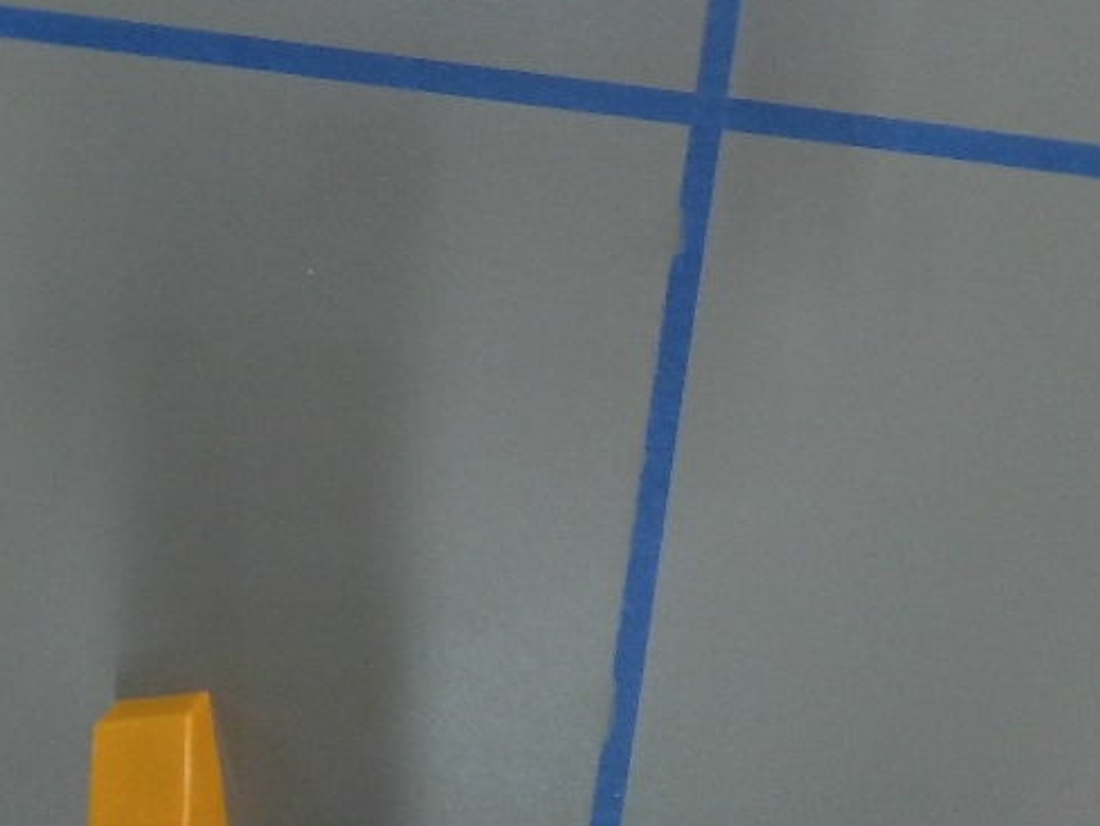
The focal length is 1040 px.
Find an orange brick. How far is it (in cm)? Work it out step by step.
Pixel: (158, 795)
Endpoints: (88, 796), (226, 796)
Size in pixels = 226 - 88 = 138 px
Real size: about 4.3 cm
Depth = focal length * real size / size in pixels = 1040 * 4.3 / 138 = 32.4 cm
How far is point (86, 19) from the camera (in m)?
0.326
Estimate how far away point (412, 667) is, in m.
0.337
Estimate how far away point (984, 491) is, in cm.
32.9
